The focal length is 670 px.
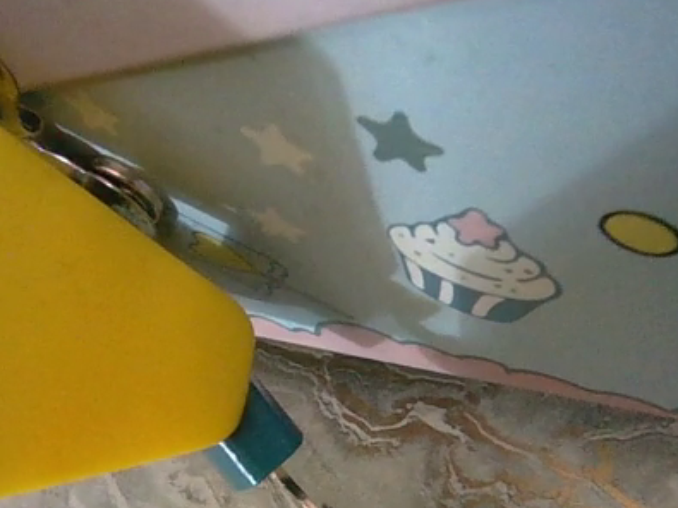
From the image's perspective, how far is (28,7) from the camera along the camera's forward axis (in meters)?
0.063

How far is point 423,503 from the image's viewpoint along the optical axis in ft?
0.345

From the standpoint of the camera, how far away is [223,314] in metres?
0.071

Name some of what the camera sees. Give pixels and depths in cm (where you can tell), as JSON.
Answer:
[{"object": "tin", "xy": [581, 120]}, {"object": "padlock", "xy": [256, 441], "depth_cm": 7.6}, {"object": "bench", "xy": [581, 496], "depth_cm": 9.3}]

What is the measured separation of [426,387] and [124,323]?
0.220 feet

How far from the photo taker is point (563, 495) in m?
0.094

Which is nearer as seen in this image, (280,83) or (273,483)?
(280,83)

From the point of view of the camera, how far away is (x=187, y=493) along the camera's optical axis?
13.4 cm

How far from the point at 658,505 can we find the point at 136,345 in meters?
0.071

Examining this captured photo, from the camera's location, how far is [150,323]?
0.064 metres

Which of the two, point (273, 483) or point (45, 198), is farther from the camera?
point (273, 483)

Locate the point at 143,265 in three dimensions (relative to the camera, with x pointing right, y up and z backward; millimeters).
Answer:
(-19, -1, -63)

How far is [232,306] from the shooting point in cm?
7.3

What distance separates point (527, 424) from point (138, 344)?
65 mm

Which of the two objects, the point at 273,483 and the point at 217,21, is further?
the point at 273,483

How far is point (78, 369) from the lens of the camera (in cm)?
5.8

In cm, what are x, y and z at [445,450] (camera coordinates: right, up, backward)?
(1.7, -3.2, -10.8)
